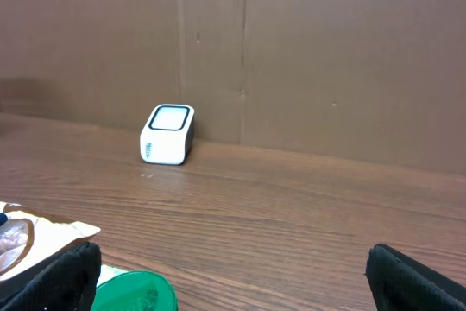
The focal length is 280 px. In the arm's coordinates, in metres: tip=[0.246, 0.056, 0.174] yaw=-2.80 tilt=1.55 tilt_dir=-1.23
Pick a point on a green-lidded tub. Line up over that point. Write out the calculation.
Green-lidded tub: pixel (135, 295)
Where the gripper would land: below the image
Offset right in the image: about -0.068 m
Offset up in the image: about 0.063 m
Image right, in the arm's axes = (cos(yaw), sin(yaw)) = (cos(-2.80), sin(-2.80)) = (-0.942, -0.335)
Image up, in the arm's axes = (-sin(yaw), cos(yaw)) = (0.335, -0.942)
Move = offset right * image right + offset up * image up = -0.068 * (-0.942, -0.335) + 0.063 * (0.335, -0.942) = (0.085, -0.037) m
New position = tip + move = (0.246, 0.056) + (0.085, -0.037) = (0.331, 0.019) m
Distance to move = sqrt(0.085^2 + (-0.037)^2) = 0.093 m
Lined up to begin with (within 0.02 m)? 0.093 >= 0.02, so no
